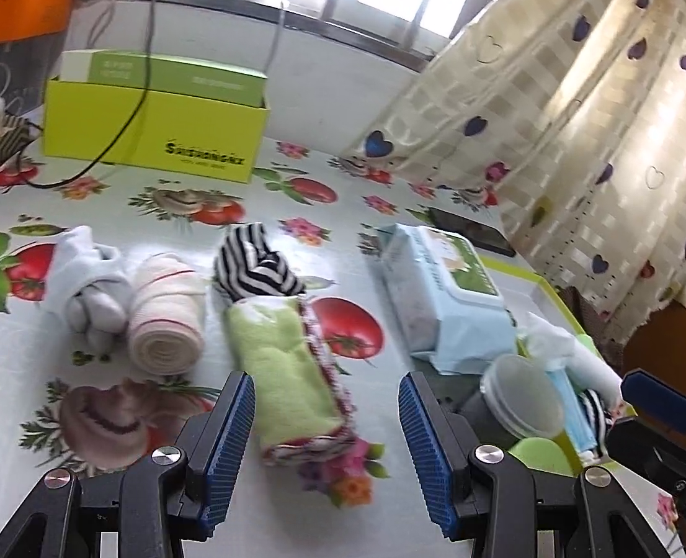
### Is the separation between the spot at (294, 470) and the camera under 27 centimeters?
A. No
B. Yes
B. Yes

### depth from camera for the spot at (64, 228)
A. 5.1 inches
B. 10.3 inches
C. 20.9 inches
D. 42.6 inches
B. 10.3 inches

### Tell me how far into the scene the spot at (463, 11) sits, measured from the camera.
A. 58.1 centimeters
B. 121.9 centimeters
A. 58.1 centimeters

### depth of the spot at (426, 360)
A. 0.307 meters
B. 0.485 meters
A. 0.307 meters

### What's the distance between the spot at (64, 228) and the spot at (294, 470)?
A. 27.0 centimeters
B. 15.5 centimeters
A. 27.0 centimeters

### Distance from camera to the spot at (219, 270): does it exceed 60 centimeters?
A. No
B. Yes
A. No

